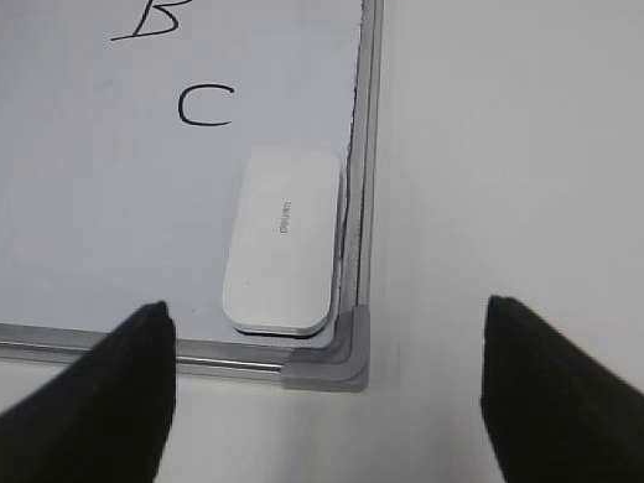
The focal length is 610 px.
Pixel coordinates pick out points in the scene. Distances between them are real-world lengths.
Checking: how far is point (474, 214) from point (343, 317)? They're about 0.122 meters apart.
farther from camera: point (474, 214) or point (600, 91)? That's point (600, 91).
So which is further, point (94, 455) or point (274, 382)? Looks like point (274, 382).
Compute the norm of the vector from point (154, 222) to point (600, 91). Around 0.353 meters.
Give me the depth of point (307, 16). 0.516 meters from the camera.
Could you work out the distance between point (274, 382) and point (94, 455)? Looks like 0.265 meters.
